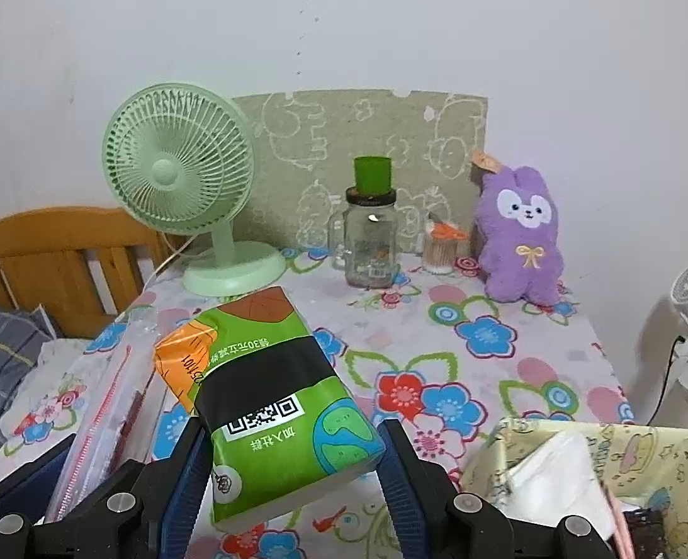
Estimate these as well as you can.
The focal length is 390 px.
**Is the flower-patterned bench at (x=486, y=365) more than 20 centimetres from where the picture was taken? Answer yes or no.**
Yes.

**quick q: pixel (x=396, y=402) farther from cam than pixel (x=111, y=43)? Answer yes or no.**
No.

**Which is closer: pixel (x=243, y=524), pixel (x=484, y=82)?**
Pixel (x=243, y=524).

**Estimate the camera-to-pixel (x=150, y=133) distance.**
40.9 centimetres.

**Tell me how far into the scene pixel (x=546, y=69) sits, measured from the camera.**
50.3 centimetres.

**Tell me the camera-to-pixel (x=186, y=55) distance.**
56.4 centimetres.

